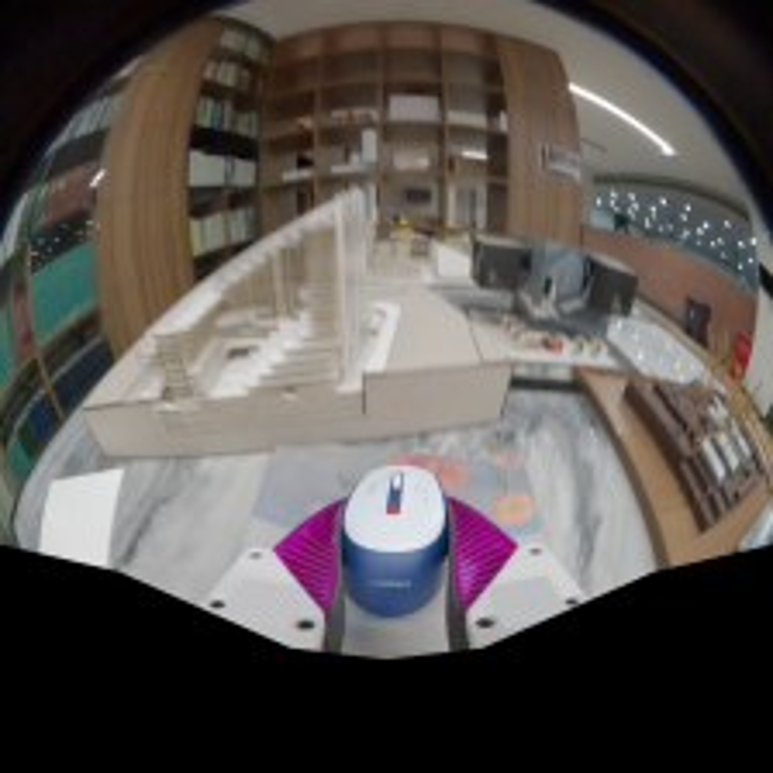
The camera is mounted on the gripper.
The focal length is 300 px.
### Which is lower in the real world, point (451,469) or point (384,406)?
point (451,469)

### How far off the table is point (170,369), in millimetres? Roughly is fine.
about 113 millimeters

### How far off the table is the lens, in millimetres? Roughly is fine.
about 234 millimeters

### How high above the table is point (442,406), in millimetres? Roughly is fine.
about 37 millimeters

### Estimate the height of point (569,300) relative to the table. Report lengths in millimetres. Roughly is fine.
about 107 millimeters

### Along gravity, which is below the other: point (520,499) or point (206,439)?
point (520,499)

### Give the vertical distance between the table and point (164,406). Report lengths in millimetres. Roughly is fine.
about 71 millimeters

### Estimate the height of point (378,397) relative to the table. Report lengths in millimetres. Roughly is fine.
about 57 millimeters

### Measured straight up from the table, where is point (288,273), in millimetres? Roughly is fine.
about 166 millimeters

